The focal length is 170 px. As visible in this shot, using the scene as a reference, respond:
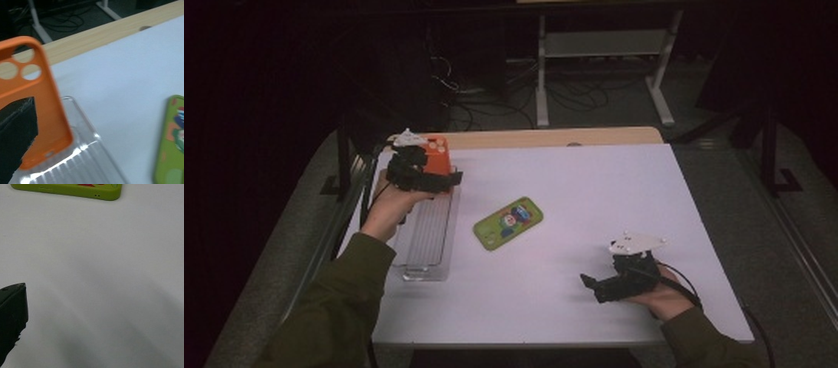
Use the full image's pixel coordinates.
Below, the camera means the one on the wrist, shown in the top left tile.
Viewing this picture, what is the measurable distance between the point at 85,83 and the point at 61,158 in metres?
0.13

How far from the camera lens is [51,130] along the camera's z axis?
0.21 meters

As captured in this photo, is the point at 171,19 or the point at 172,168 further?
the point at 171,19

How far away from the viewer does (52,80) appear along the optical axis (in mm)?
167

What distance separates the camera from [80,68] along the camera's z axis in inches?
12.93

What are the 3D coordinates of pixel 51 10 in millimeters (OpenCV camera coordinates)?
(-424, -865, 1790)

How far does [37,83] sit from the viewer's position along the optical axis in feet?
0.54

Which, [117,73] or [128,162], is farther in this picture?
[117,73]

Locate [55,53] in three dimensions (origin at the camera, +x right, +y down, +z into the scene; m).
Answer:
(-0.082, -0.088, 0.387)

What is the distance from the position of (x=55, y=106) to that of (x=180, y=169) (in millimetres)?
176

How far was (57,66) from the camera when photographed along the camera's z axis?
33.4 centimetres

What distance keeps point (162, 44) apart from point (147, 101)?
17.0 centimetres

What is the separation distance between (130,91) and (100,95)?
5.2 cm

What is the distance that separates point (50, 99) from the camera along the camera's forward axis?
18.1cm

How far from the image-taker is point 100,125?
0.841ft

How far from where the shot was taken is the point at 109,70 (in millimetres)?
325

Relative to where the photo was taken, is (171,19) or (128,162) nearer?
(128,162)

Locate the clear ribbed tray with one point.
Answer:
(74,161)
